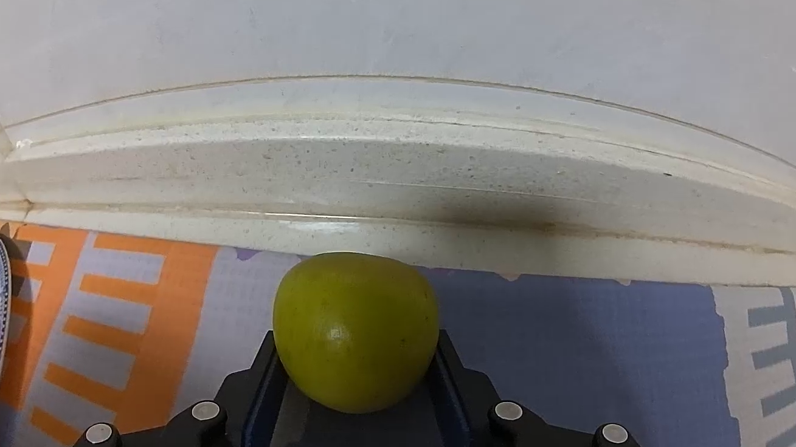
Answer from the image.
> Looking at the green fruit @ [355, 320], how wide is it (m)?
0.044 m
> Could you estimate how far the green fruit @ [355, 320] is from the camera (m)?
0.087 m
